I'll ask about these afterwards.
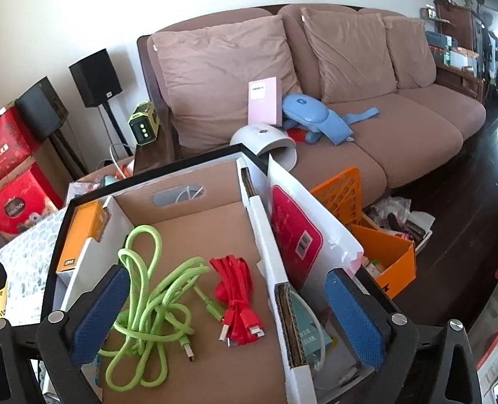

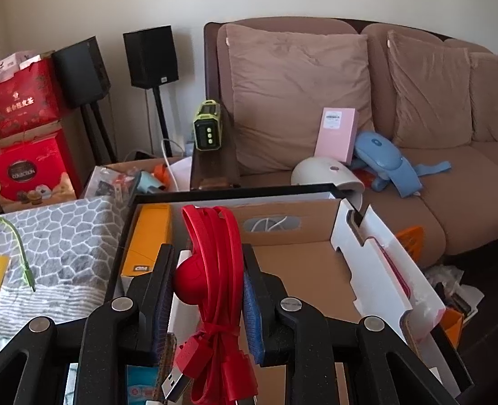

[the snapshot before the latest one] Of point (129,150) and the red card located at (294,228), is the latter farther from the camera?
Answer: No
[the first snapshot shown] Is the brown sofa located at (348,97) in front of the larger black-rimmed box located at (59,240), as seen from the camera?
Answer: No
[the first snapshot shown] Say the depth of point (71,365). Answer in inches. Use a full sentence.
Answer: Along the camera's viewing axis, point (71,365) is 1.4 inches out.
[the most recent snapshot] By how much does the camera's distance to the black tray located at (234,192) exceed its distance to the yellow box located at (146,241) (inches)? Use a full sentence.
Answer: Relative to the camera, the black tray located at (234,192) is deeper than the yellow box located at (146,241) by 3.5 inches.
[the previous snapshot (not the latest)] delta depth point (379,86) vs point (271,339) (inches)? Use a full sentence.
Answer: The distance from the camera to point (379,86) exceeds that to point (271,339) by 32.1 inches.
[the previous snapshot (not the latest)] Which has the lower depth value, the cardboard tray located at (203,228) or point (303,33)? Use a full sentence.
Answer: Between the cardboard tray located at (203,228) and point (303,33), the one that comes first in depth is the cardboard tray located at (203,228).
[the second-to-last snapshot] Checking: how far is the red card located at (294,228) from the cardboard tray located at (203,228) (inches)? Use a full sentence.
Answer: Taking depth into account, the red card located at (294,228) and the cardboard tray located at (203,228) are 4.4 inches apart.
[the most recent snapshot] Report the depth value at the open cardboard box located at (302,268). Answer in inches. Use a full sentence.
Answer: Relative to the camera, the open cardboard box located at (302,268) sits at a depth of 12.1 inches.
